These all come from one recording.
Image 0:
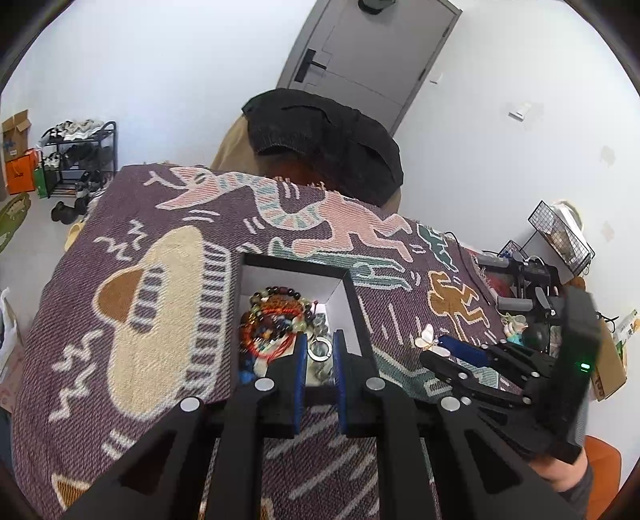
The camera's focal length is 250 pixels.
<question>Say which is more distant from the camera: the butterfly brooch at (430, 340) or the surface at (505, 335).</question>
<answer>surface at (505, 335)</answer>
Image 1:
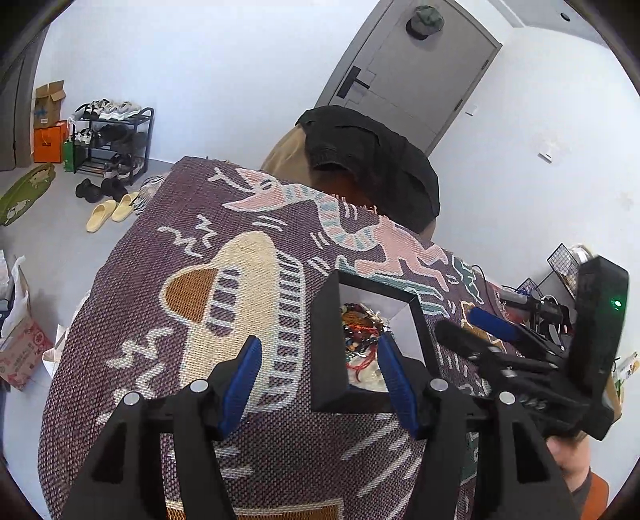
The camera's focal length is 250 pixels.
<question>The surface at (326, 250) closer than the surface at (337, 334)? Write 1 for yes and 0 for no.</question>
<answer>0</answer>
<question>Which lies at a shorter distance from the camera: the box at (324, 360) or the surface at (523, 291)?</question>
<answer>box at (324, 360)</answer>
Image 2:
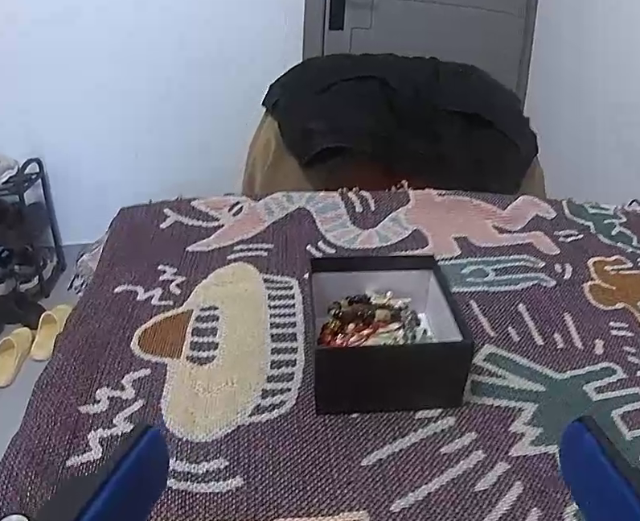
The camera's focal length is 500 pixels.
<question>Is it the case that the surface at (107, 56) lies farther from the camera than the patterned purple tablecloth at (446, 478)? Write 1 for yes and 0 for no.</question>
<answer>1</answer>
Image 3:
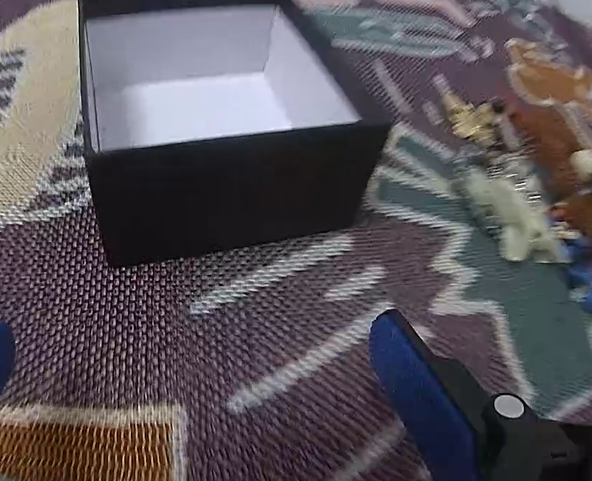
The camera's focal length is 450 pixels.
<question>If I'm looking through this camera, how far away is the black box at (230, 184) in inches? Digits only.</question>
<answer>5.8</answer>
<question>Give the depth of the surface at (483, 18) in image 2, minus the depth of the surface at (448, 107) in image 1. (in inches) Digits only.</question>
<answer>15.5</answer>
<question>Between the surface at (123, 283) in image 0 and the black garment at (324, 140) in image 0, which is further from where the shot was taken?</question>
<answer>black garment at (324, 140) in image 0</answer>
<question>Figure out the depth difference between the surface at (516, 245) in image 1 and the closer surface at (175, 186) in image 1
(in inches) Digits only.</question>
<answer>23.0</answer>
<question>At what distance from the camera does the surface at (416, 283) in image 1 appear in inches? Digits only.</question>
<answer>15.7</answer>
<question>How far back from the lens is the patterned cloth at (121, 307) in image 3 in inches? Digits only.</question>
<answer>6.0</answer>
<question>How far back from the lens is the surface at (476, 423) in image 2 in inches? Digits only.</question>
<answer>12.5</answer>
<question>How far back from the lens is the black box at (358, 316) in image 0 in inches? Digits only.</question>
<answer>8.3</answer>
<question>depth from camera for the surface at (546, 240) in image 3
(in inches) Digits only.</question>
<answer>8.0</answer>
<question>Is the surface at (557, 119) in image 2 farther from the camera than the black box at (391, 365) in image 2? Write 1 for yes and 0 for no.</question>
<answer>1</answer>
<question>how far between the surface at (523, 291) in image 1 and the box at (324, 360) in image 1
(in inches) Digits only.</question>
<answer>35.0</answer>
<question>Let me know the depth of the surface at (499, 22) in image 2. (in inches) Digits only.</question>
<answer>65.7</answer>
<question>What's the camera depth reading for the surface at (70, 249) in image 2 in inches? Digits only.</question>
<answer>75.4</answer>
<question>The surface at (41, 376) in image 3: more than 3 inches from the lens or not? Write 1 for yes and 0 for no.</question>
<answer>1</answer>
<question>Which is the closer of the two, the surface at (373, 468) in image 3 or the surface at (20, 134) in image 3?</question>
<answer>surface at (373, 468) in image 3</answer>
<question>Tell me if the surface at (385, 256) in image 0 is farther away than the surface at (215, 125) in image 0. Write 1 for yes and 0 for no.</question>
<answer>0</answer>
